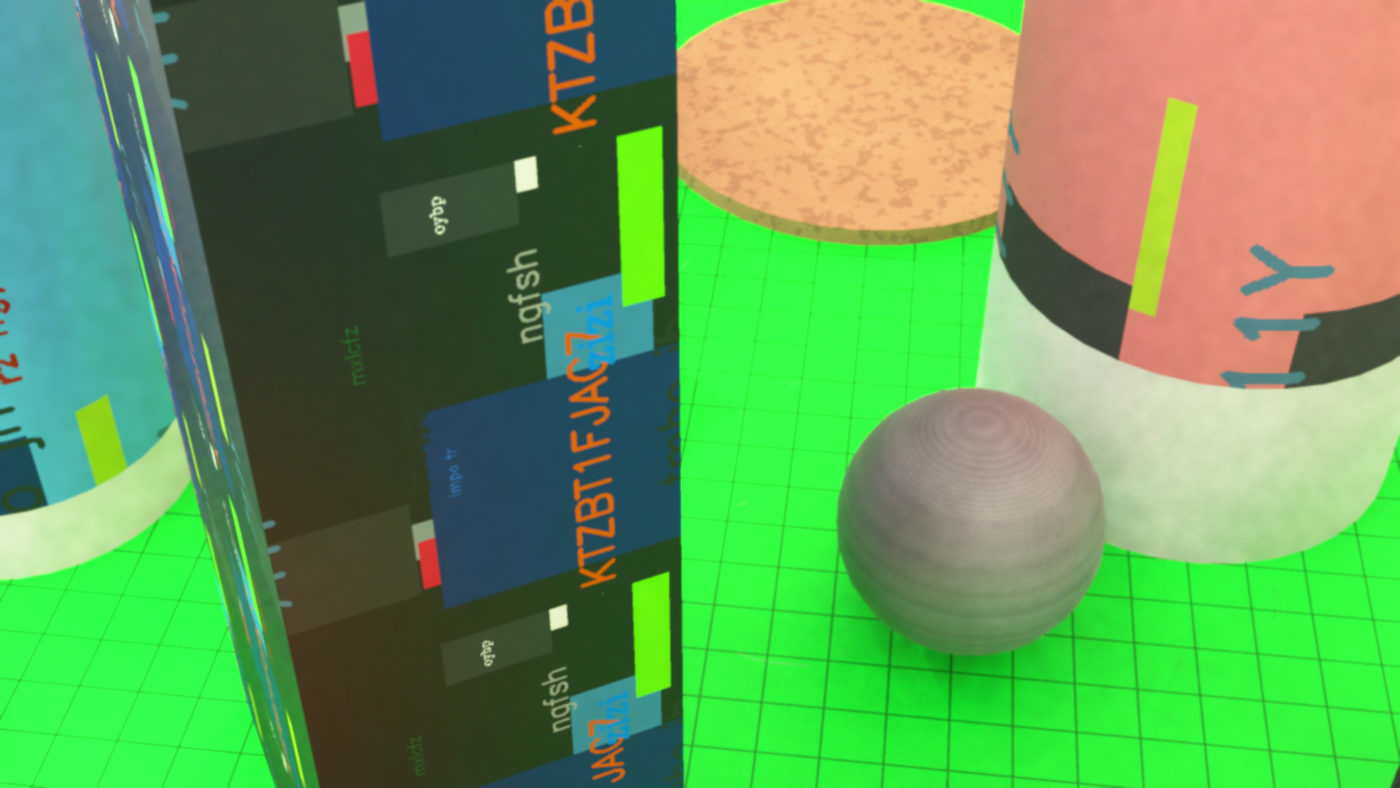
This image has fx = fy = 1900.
> Looking at the ball, how wide is it? A rough figure will do.
4 centimetres
> Between the coaster and the ball, which is nearer the lens?
the ball
